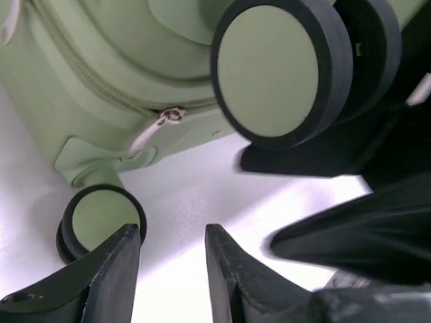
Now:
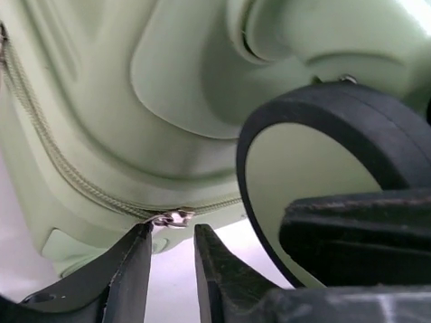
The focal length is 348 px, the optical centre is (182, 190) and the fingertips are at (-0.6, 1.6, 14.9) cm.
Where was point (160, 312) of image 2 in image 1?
[152, 220]
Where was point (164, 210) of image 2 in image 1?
[164, 108]
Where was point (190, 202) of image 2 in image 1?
[184, 102]
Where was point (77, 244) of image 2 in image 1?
[91, 149]
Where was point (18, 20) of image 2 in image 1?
out of view
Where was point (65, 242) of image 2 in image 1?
[79, 149]
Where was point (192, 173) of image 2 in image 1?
[186, 74]
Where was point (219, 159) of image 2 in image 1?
[206, 64]
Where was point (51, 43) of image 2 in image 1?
out of view
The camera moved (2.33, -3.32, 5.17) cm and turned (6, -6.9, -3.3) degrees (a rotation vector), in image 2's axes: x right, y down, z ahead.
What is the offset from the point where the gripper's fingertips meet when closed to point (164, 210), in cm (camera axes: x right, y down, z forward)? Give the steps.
In image 1: (164, 108)
Lens distortion: small
Corrected for the turn = (164, 108) rotated by (-6, 6.9, 3.3) degrees = (210, 146)
Shift in y = 146 - 210 = -64 px
Pixels from centre = 146 - 190 = -44 px
Depth = (focal length * move down - pixels from centre * move ahead) / shift = (348 * (-3.32) - (-44) * 5.17) / (-64) = (-1155.36 - (-227.48)) / (-64) = -927.88 / (-64) = 14.5 cm
Right of the camera = (x - centre x) * depth / focal length = (164 - 182) * 14.5 / 348 = -0.8 cm
Down from the camera = (y - centre y) * depth / focal length = (210 - 190) * 14.5 / 348 = 0.8 cm
Offset = (right, down, depth) - fingertips = (-0.8, 0.8, 14.5) - (-0.6, 1.6, 14.9) = (-0.2, -0.8, -0.4) cm
Is that point where the fingertips would close? yes
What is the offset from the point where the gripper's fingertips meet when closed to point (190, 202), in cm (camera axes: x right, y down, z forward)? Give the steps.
In image 1: (184, 102)
Lens distortion: small
Corrected for the turn = (184, 102) rotated by (-6, 6.9, 3.3) degrees = (230, 141)
Shift in y = 141 - 202 = -61 px
Pixels from centre = 141 - 190 = -49 px
Depth = (focal length * move down - pixels from centre * move ahead) / shift = (348 * (-3.32) - (-49) * 5.17) / (-61) = (-1155.36 - (-253.33)) / (-61) = -902.03 / (-61) = 14.8 cm
Right of the camera = (x - centre x) * depth / focal length = (190 - 182) * 14.8 / 348 = 0.3 cm
Down from the camera = (y - centre y) * depth / focal length = (202 - 190) * 14.8 / 348 = 0.5 cm
Offset = (right, down, depth) - fingertips = (0.3, 0.5, 14.8) - (-0.6, 1.6, 14.9) = (0.9, -1.1, -0.1) cm
Is that point where the fingertips would close? maybe
